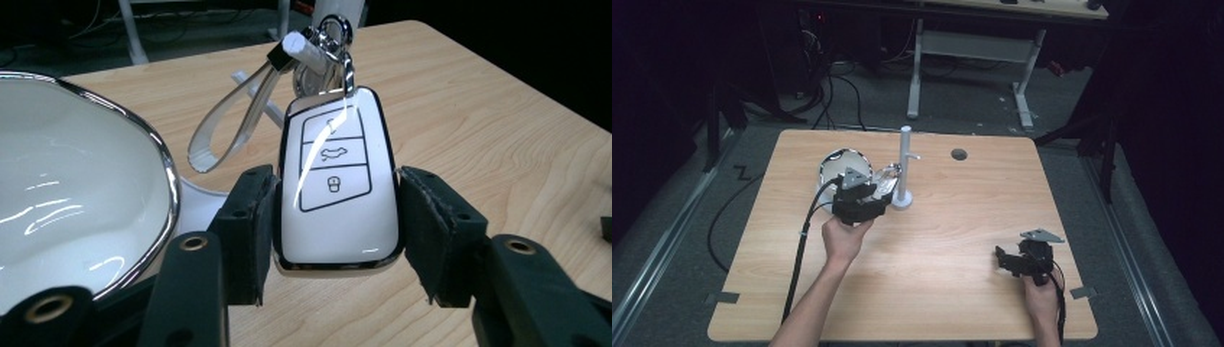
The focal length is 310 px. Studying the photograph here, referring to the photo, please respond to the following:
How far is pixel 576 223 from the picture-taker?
0.285 metres

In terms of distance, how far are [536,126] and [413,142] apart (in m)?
0.183

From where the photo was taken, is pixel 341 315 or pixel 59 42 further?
pixel 59 42

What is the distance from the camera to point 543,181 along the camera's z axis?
318mm

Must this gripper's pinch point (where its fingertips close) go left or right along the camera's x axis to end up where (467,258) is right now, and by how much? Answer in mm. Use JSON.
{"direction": "right", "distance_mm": 25}

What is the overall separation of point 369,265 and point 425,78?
404 mm

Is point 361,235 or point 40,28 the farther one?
point 40,28

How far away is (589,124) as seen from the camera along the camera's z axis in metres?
0.404

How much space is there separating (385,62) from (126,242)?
1.273 feet

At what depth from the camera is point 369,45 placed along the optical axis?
470 mm

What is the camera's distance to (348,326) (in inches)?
7.86

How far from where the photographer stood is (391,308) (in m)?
0.211

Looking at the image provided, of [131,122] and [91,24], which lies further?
[91,24]

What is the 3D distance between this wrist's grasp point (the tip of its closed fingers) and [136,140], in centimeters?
12.4

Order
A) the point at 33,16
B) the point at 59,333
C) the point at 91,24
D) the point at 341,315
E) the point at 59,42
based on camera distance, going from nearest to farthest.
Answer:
the point at 59,333
the point at 341,315
the point at 33,16
the point at 59,42
the point at 91,24

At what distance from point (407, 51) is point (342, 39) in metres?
0.398

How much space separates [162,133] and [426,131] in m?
0.274

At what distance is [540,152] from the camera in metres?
0.350

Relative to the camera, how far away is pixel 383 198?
3.59 inches

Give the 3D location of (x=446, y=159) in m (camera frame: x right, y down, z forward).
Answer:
(0.146, -0.013, 0.319)

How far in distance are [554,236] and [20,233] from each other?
39.2 cm

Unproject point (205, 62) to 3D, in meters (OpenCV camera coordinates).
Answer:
(-0.119, -0.132, 0.375)

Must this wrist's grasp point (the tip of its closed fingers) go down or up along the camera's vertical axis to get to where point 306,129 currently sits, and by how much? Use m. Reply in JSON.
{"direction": "up", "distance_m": 0.022}

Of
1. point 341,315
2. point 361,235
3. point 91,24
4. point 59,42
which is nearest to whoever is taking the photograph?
point 361,235

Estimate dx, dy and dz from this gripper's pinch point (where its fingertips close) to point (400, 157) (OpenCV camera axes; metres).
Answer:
(0.085, -0.023, 0.200)

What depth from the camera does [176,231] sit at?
0.157 m

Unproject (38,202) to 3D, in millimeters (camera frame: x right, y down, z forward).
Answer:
(-153, 17, 178)
